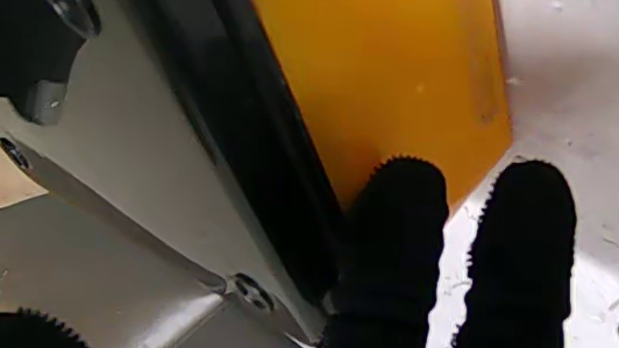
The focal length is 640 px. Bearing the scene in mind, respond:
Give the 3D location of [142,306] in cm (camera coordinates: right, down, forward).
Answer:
(-13.5, 11.2, 55.0)

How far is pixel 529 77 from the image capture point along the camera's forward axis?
15.2 cm

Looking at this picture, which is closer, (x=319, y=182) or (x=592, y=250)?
(x=319, y=182)

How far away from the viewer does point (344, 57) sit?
4.57 inches

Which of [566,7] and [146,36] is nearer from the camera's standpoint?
[146,36]

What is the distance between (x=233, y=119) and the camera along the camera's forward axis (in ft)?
0.342

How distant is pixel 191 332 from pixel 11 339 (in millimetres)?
451

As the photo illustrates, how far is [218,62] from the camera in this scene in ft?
0.327

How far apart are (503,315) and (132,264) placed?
1.678 ft

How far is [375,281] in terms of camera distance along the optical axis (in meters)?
0.119

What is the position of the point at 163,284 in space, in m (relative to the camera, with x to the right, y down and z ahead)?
(-0.121, 0.096, 0.563)

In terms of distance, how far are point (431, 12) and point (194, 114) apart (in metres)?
0.054

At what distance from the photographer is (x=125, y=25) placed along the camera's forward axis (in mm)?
97

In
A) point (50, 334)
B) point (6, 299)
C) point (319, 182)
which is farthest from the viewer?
point (6, 299)

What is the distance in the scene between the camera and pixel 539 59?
14.7 centimetres

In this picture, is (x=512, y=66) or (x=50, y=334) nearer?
(x=50, y=334)

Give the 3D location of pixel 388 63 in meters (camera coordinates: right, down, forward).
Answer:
(0.015, -0.021, 0.123)

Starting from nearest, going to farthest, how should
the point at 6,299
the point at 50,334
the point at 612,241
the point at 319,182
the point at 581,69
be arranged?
1. the point at 50,334
2. the point at 319,182
3. the point at 581,69
4. the point at 612,241
5. the point at 6,299

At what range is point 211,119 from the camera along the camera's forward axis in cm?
10.3

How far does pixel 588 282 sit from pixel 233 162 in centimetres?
12.7

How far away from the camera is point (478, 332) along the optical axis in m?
0.111

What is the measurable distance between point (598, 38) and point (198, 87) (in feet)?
0.279
